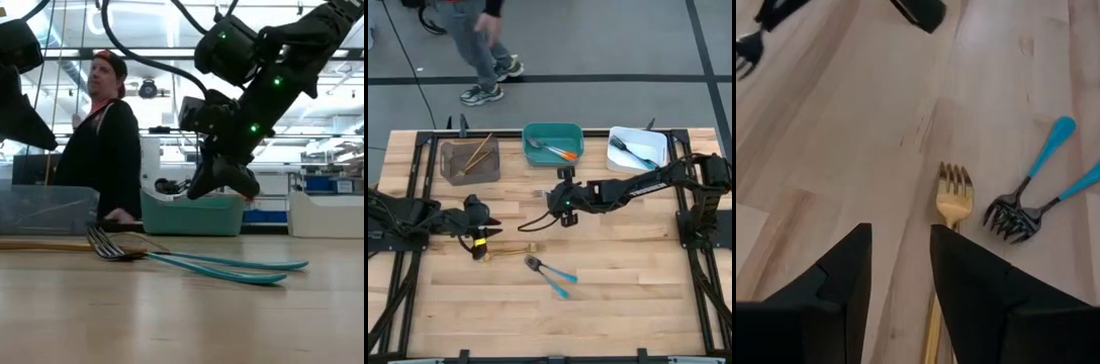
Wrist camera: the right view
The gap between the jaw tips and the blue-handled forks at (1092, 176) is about 24.6 centimetres.
